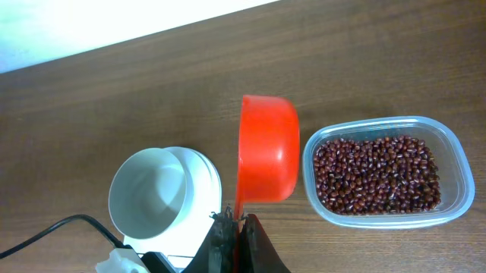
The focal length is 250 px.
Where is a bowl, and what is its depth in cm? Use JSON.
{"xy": [421, 127], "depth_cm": 27.7}
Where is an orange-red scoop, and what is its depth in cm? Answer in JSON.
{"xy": [255, 185], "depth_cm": 9.6}
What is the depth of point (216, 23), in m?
0.52
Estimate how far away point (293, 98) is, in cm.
40.9
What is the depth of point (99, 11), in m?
0.51
